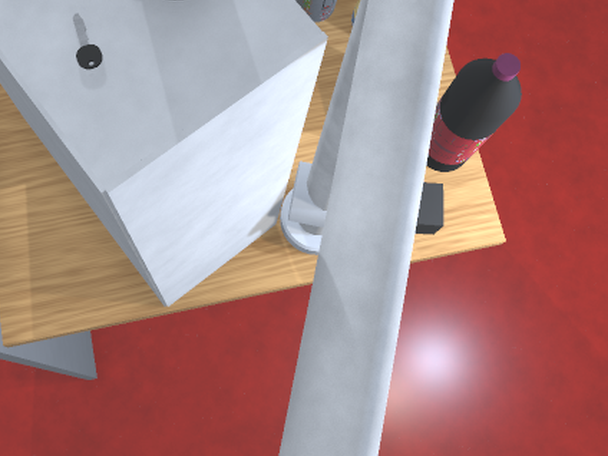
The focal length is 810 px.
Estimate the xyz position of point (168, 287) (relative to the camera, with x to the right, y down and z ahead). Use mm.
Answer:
(-174, 76, 1044)

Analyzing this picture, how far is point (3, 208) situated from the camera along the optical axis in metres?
1.19

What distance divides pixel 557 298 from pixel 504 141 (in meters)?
0.44

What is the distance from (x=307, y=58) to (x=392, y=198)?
0.14m

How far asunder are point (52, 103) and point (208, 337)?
152.3 centimetres

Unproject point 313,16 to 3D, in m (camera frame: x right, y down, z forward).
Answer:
(0.016, -0.339, 1.274)

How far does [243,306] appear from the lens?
6.799 feet

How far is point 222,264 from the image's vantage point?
47.12 inches

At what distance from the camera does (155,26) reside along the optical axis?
0.59 m

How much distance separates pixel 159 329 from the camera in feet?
6.69

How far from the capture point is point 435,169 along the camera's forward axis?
4.136 feet

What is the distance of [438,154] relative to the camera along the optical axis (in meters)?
1.20

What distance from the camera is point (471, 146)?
1143 mm
